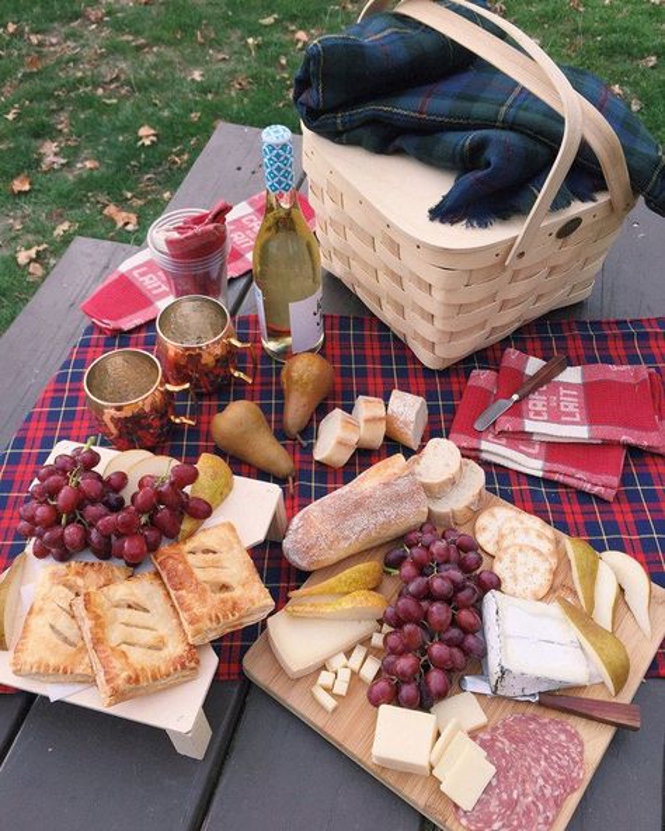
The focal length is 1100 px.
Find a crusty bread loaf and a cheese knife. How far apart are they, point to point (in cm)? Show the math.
Crusty bread loaf: at (355, 518), depth ~ 109.6 cm
Cheese knife: at (566, 703), depth ~ 100.3 cm
Gap in the image plane ~ 24.7 cm
Depth gap = 109.6 - 100.3 = 9.3 cm
Straight-line distance = sqrt(gap in the image plane**2 + depth gap**2) = sqrt(24.7**2 + 9.3**2) = 26.4 cm
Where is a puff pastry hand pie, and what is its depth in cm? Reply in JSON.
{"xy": [133, 639], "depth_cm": 96.1}
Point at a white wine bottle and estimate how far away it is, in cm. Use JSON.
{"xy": [286, 257], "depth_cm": 126.8}
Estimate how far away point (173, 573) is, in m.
0.997
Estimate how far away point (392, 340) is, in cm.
134.8
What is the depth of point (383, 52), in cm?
120.2
